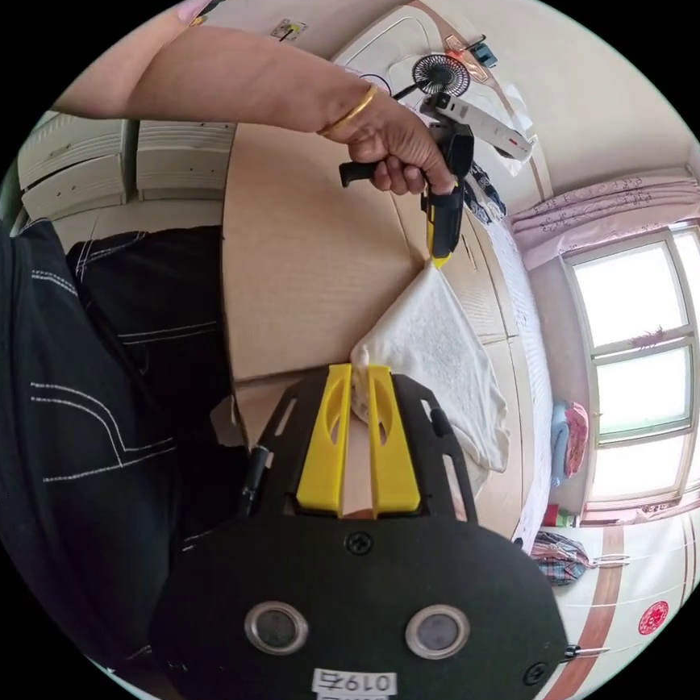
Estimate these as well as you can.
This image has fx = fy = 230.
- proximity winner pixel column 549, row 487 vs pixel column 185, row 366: pixel column 185, row 366
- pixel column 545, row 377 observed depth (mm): 1857
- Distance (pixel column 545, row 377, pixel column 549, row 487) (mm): 1341
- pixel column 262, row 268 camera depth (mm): 255
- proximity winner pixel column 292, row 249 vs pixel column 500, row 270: pixel column 292, row 249
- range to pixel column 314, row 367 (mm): 265
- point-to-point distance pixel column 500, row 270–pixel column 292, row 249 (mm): 1297
